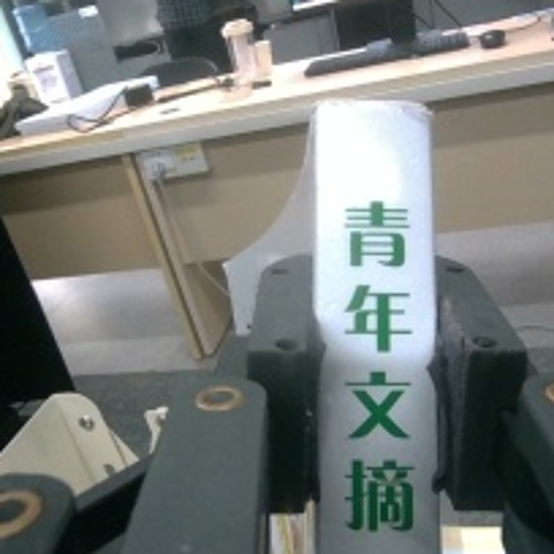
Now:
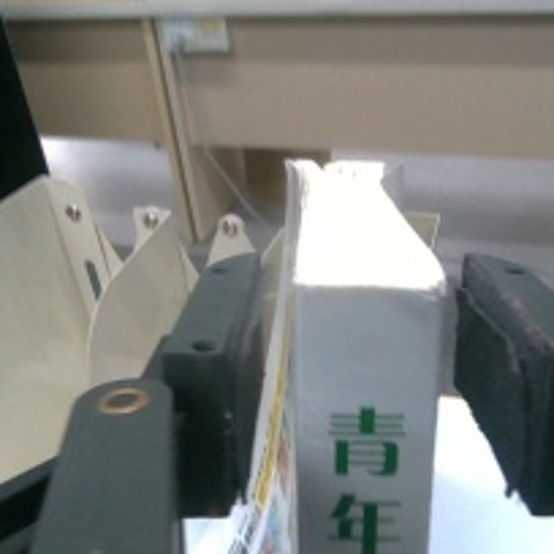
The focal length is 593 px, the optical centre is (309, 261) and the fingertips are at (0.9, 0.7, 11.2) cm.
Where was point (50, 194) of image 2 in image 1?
[62, 409]
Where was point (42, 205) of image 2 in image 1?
[56, 421]
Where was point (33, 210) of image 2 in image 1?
[49, 427]
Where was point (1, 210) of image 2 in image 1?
[22, 434]
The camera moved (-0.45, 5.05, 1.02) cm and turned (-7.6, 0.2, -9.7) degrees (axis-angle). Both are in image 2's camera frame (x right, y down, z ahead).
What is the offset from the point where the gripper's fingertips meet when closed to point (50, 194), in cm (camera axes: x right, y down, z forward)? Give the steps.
Match in image 1: (62, 409)
Lens distortion: small
With the camera's turn undone = (62, 409) rotated by (7.6, -0.2, 9.7) degrees = (50, 285)
Shift in y = 285 - 194 = 91 px
Pixels from centre = 285 - 261 = 24 px
Depth = (focal length * move down - pixels from centre * move ahead) / shift = (593 * 5.05 - 24 * 1.02) / 91 = (2994.65 - 24.48) / 91 = 2970.17 / 91 = 32.6 cm
Right of the camera = (x - centre x) * depth / focal length = (50 - 309) * 32.6 / 593 = -14.2 cm
Down from the camera = (y - centre y) * depth / focal length = (194 - 261) * 32.6 / 593 = -3.7 cm
Offset = (right, down, depth) - fingertips = (-14.2, -3.7, 32.6) - (0.9, 0.7, 11.2) = (-15.1, -4.4, 21.4) cm
Would closing now pinch that exact spot? no
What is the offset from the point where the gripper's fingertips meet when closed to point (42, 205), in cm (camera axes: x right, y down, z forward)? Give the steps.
Match in image 1: (56, 421)
Lens distortion: small
With the camera's turn undone = (56, 421) rotated by (7.6, -0.2, 9.7) degrees = (43, 296)
Shift in y = 296 - 205 = 91 px
Pixels from centre = 296 - 261 = 35 px
Depth = (focal length * move down - pixels from centre * move ahead) / shift = (593 * 5.05 - 35 * 1.02) / 91 = (2994.65 - 35.7) / 91 = 2958.95 / 91 = 32.5 cm
Right of the camera = (x - centre x) * depth / focal length = (42 - 309) * 32.5 / 593 = -14.6 cm
Down from the camera = (y - centre y) * depth / focal length = (205 - 261) * 32.5 / 593 = -3.1 cm
Offset = (right, down, depth) - fingertips = (-14.6, -3.1, 32.5) - (0.9, 0.7, 11.2) = (-15.5, -3.8, 21.3) cm
Would closing now pinch that exact spot? no
